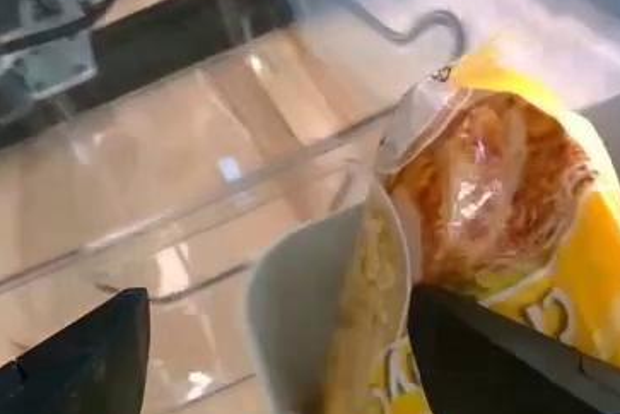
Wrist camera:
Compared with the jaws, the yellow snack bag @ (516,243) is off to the right.
